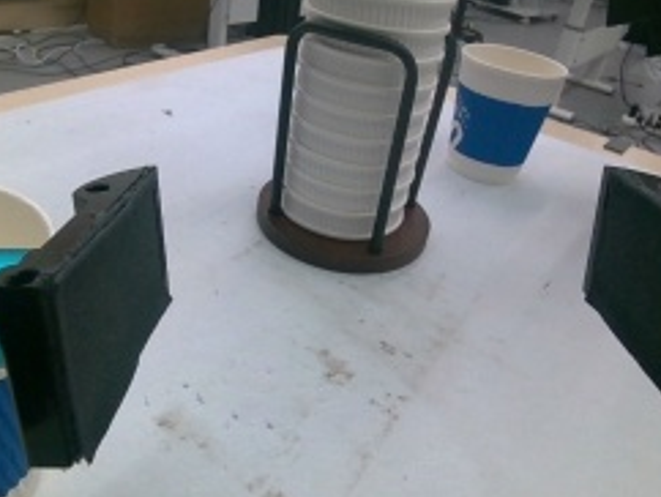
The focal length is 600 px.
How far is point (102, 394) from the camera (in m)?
0.08
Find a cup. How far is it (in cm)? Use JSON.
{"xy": [512, 80], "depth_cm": 41.9}
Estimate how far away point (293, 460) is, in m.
0.22
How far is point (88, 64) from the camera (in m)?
2.33
